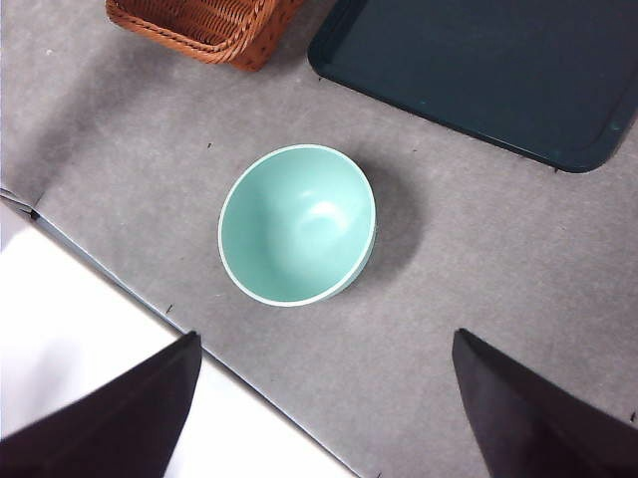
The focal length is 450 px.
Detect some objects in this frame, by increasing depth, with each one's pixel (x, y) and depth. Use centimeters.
1. dark tray: [553, 83], 33.6 cm
2. brown wicker basket: [243, 34], 37.2 cm
3. mint green bowl: [297, 227], 37.3 cm

